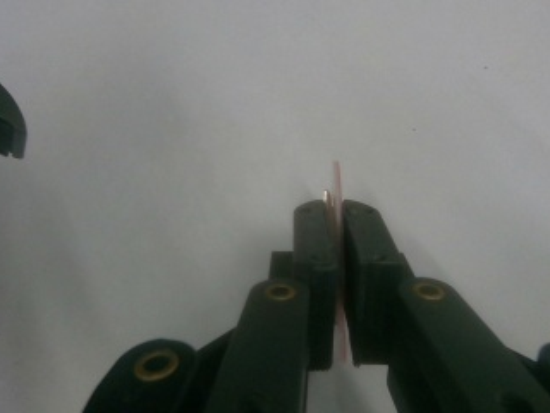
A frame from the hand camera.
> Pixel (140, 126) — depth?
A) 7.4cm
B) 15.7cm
B)
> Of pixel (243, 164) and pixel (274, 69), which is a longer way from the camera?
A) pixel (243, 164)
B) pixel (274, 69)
B)
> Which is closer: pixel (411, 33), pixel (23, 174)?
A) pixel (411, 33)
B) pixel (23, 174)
B)
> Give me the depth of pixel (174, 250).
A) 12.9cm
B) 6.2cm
A)
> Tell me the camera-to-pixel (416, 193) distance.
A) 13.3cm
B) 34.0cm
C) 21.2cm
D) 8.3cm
A)
